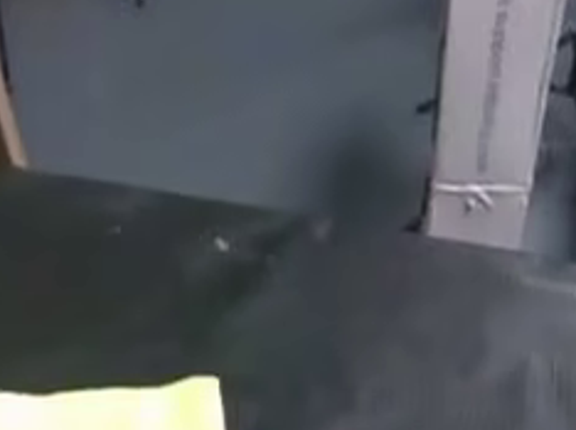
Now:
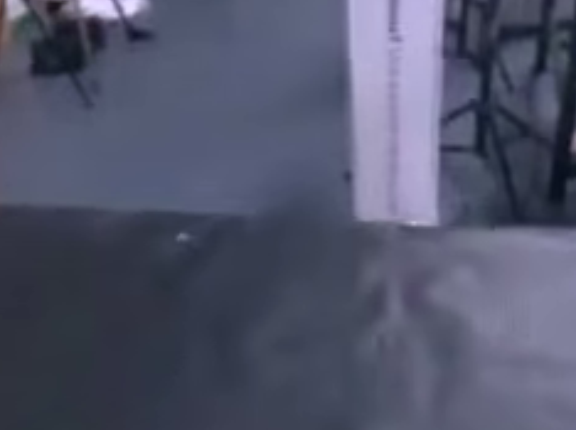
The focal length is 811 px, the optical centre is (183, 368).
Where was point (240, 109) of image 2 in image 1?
[306, 20]
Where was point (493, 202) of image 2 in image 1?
out of view
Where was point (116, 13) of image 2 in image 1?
out of view
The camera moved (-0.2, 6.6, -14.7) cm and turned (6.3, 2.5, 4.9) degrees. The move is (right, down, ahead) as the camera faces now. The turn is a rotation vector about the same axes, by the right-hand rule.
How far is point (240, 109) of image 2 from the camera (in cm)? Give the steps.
Match in image 1: (306, 20)
Lens distortion: small
With the camera's turn undone = (306, 20) rotated by (-6.3, -2.5, -4.9) degrees = (241, 115)
Parallax in y = 115 - 109 = 6 px, too small to triangulate
Depth by eye ~ 298.4 cm
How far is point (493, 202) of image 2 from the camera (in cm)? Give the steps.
Match in image 1: out of view, so can't triangulate
Depth by eye ~ 204.2 cm
